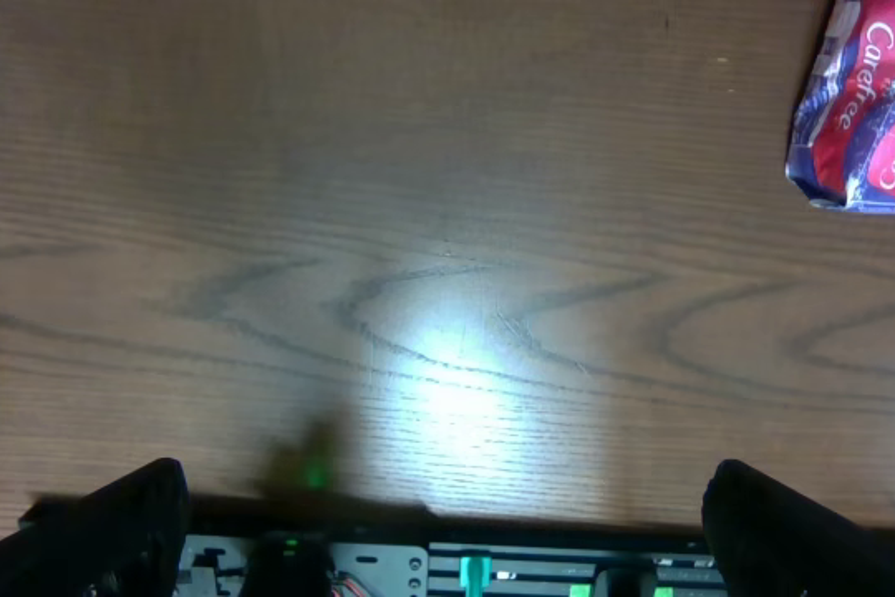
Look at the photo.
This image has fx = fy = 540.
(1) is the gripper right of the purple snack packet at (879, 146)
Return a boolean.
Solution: false
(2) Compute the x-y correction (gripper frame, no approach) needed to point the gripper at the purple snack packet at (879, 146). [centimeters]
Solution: 23.4 cm to the right, 2.0 cm up
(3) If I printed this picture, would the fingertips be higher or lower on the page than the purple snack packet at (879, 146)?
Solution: lower
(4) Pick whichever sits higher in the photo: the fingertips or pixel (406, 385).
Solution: pixel (406, 385)
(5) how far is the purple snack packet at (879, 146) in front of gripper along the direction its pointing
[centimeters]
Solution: 22.3 cm
